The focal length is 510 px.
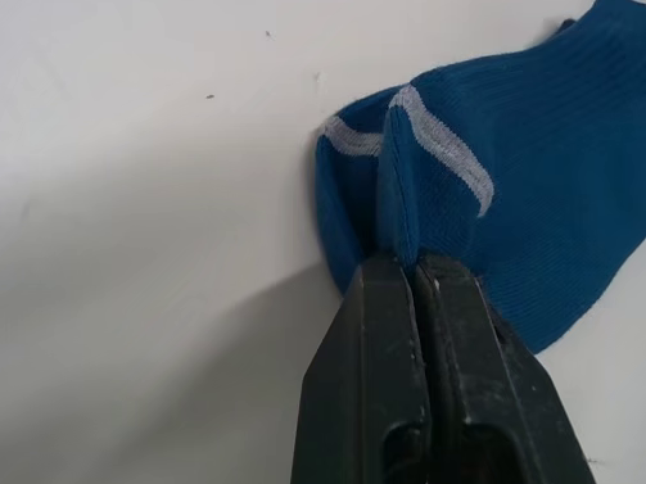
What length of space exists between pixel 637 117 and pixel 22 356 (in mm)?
193

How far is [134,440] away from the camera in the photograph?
0.302 ft

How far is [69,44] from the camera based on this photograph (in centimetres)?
11.0

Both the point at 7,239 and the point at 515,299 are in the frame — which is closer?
the point at 7,239

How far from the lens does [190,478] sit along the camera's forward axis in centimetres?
9.3

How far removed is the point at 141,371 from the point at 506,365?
0.215 ft

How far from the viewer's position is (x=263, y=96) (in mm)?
129

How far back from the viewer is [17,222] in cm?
9.5

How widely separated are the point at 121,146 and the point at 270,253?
1.52 inches

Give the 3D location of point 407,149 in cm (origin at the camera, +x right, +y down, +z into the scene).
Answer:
(1.7, -1.9, 10.1)

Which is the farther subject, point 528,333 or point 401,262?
point 528,333

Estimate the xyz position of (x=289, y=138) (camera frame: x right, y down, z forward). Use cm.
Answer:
(-0.8, -2.6, 12.8)

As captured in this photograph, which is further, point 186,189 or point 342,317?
point 186,189

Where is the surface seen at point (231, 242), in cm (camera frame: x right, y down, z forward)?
(-2.0, 0.0, 11.2)

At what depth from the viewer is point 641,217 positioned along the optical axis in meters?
0.164

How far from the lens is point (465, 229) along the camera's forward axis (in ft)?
0.359

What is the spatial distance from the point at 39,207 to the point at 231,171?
39 millimetres

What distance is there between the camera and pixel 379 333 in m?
0.066

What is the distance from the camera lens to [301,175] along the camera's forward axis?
12.6 centimetres

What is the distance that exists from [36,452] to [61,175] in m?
0.050
